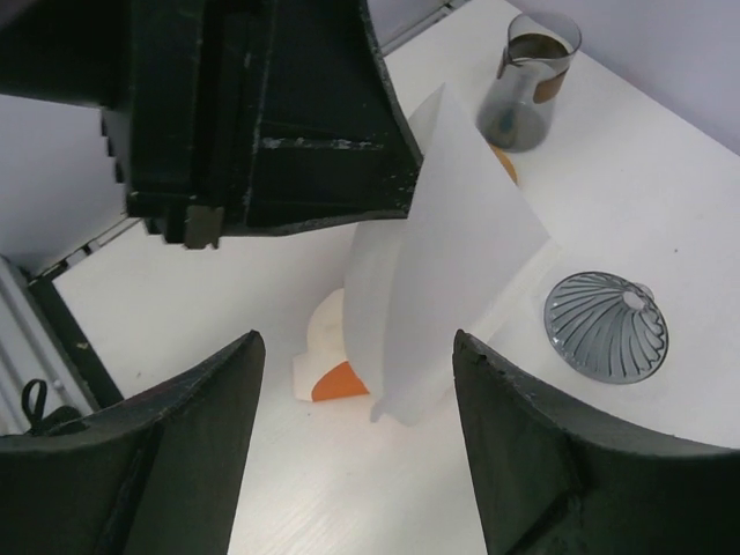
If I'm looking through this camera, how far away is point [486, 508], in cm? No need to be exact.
11 cm

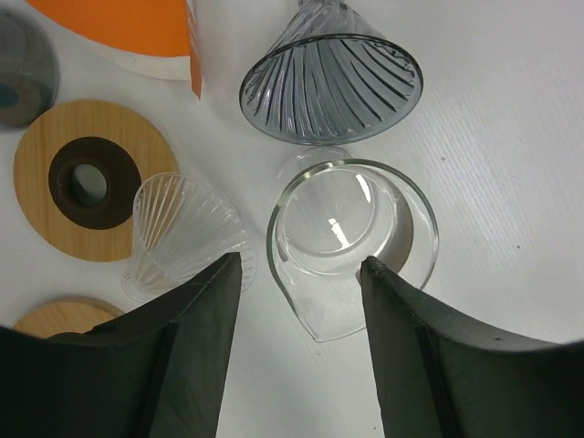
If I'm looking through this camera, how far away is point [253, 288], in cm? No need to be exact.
29 cm

